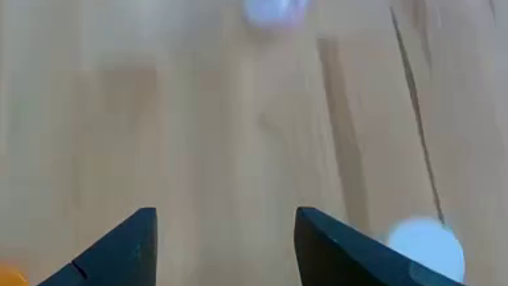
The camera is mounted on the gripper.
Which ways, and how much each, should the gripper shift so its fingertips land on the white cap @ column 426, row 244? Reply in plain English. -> 67 millimeters to the right, 22 millimeters down and 31 millimeters forward, gripper frame.
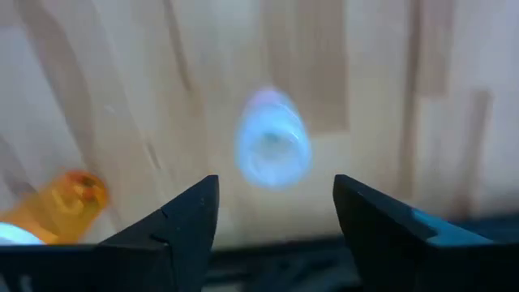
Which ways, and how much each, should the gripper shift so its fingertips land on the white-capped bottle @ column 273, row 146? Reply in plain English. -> 5 millimeters to the left, 17 millimeters up and 7 millimeters forward, gripper frame.
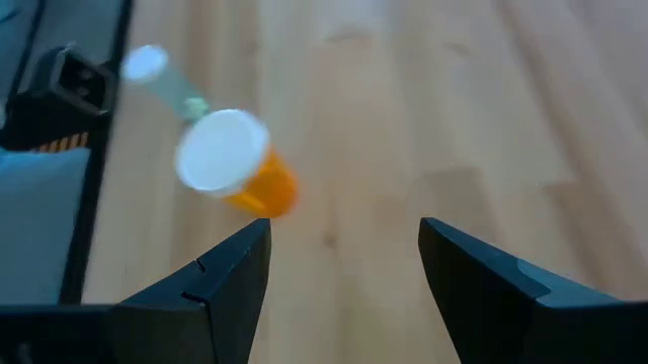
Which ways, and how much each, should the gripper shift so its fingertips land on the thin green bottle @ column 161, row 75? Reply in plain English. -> 116 millimeters to the left, 46 millimeters up and 128 millimeters forward, gripper frame.
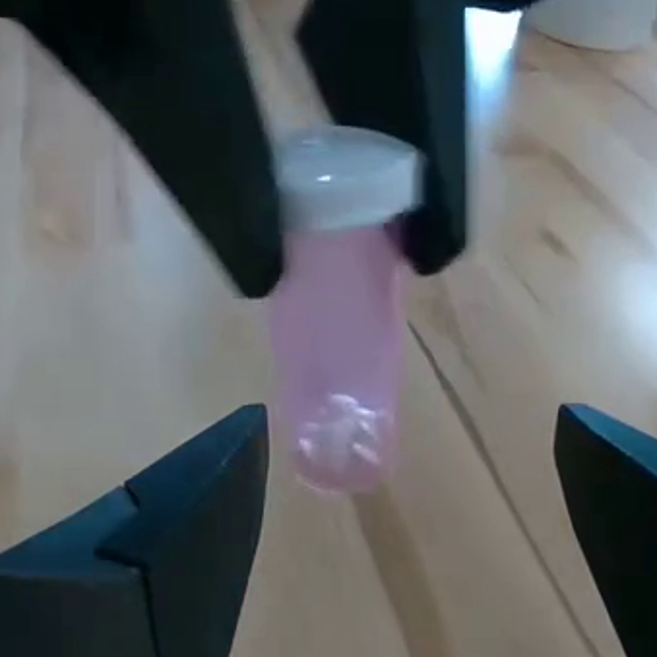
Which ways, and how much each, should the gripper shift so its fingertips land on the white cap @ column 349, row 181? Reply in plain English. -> 13 millimeters to the left, 46 millimeters up and 12 millimeters back, gripper frame.
